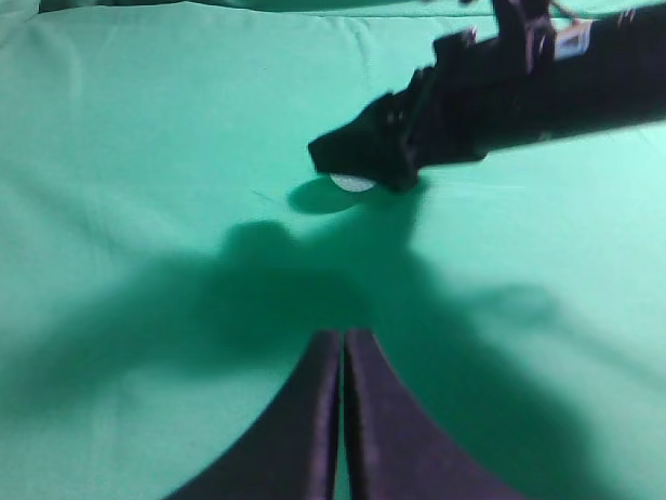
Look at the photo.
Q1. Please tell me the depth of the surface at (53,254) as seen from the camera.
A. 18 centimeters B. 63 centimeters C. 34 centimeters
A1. C

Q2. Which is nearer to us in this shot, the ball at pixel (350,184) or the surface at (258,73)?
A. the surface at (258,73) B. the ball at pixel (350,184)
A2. B

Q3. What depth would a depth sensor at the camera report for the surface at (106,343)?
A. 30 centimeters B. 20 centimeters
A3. A

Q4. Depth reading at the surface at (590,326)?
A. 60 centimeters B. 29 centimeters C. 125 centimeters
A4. B

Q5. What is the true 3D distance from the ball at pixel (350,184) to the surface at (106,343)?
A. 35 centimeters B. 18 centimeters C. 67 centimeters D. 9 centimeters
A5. B

